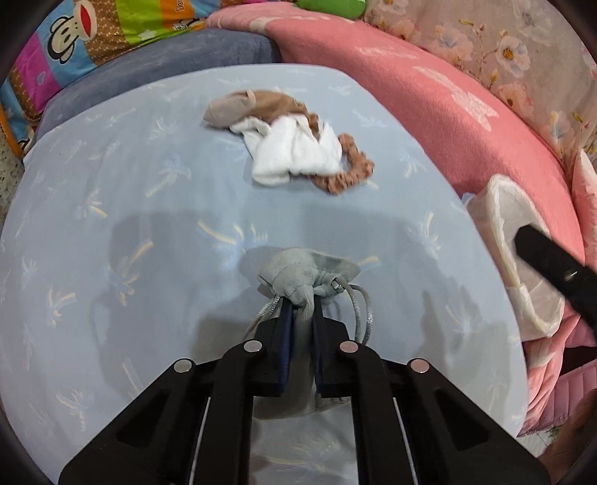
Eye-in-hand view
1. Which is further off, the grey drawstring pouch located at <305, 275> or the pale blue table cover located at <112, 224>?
the pale blue table cover
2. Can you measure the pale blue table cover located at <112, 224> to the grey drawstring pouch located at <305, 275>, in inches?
6.7 in
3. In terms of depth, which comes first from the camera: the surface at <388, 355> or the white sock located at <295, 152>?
the surface at <388, 355>
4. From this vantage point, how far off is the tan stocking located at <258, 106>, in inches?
7.2 in
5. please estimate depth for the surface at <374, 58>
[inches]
13.2 in
